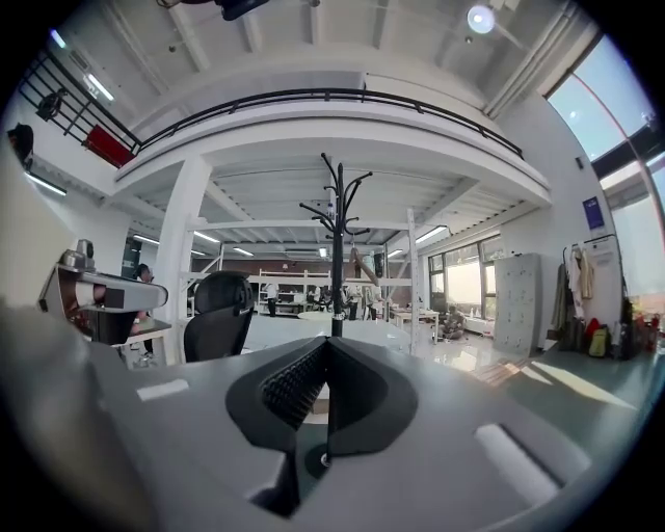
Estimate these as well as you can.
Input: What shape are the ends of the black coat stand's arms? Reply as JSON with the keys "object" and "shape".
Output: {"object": "coat stand arms", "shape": "curved"}
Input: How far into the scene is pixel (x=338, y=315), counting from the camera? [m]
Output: 0.65 m
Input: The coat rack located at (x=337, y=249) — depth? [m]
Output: 0.68 m
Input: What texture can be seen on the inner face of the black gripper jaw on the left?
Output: It has a textured surface with rows of small raised bumps or ridges.
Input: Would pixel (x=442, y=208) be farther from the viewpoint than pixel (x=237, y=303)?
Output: Yes
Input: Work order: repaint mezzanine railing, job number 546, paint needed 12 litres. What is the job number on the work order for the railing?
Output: The job number is 546.
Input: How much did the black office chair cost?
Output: The photo doesn't show the chair's price, so I can't tell.
